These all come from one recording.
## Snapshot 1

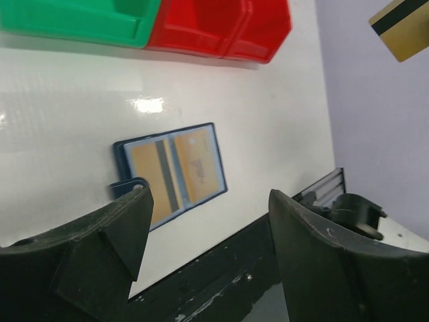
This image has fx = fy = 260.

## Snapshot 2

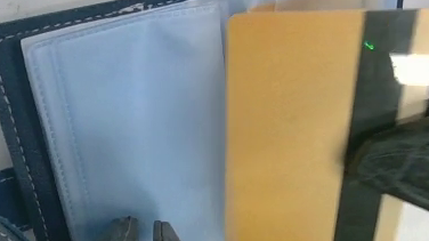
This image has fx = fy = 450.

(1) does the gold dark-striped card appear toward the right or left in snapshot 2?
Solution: right
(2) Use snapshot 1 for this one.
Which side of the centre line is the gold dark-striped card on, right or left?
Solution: right
